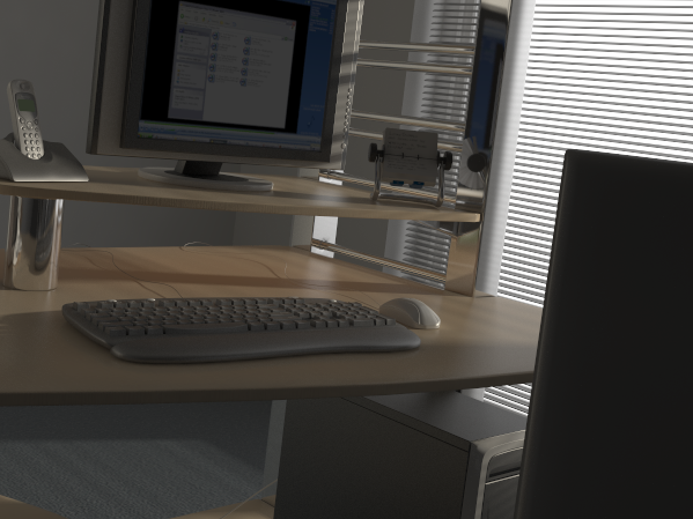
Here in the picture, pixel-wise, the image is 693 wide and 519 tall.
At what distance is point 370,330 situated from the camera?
4.76 feet

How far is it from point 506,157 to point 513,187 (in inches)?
49.2

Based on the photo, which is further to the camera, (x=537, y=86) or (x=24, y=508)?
(x=537, y=86)

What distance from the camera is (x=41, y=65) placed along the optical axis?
10.6 feet

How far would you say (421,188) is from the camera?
6.72 ft

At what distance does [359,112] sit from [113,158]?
60.3 inches

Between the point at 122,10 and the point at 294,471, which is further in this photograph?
the point at 294,471

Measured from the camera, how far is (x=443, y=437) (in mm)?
1667

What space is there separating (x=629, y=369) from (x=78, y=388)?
578mm

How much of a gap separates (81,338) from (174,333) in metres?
0.12

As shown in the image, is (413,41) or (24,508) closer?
(24,508)

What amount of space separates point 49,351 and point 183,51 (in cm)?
67

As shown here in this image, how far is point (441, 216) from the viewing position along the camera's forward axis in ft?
5.98

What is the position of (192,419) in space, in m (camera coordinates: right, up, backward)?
(-0.49, -0.51, -3.33)

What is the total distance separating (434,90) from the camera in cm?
331

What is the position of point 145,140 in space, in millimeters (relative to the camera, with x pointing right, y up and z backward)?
(-332, 197, -1684)

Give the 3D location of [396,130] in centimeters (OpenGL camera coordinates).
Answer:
(9, 24, -190)

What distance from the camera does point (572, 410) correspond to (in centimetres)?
83

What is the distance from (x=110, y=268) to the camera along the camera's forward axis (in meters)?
1.78

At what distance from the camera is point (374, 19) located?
3305 mm

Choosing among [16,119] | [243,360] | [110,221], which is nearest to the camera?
[243,360]

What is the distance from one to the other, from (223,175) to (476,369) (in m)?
0.75

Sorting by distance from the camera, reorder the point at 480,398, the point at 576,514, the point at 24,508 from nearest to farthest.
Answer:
the point at 576,514 < the point at 24,508 < the point at 480,398
